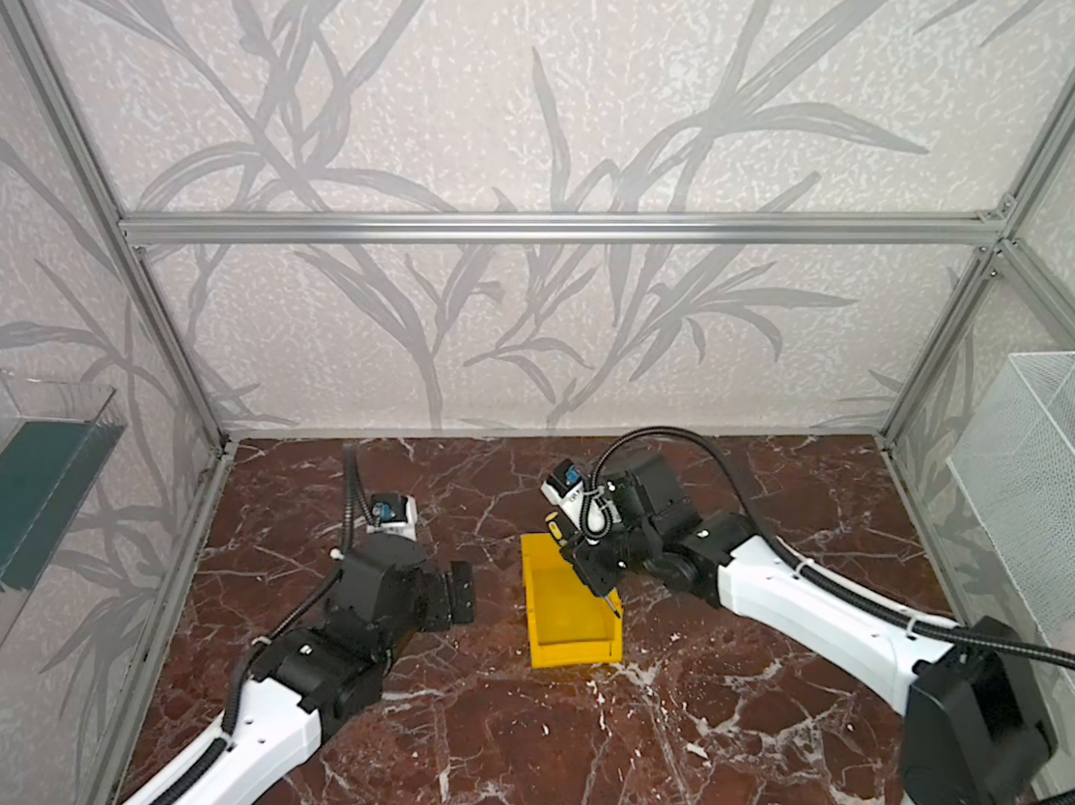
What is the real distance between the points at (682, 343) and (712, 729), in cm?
59.7
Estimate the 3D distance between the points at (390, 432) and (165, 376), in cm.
36.3
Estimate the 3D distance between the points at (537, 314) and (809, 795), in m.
0.760
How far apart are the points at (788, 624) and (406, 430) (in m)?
0.839
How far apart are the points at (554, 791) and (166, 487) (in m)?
0.765
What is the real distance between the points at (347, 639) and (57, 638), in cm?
50.4
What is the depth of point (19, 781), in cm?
80.8
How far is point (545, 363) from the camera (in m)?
1.171
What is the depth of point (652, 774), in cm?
87.0
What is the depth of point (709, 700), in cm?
93.1
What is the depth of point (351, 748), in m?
0.890
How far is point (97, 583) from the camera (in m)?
0.946
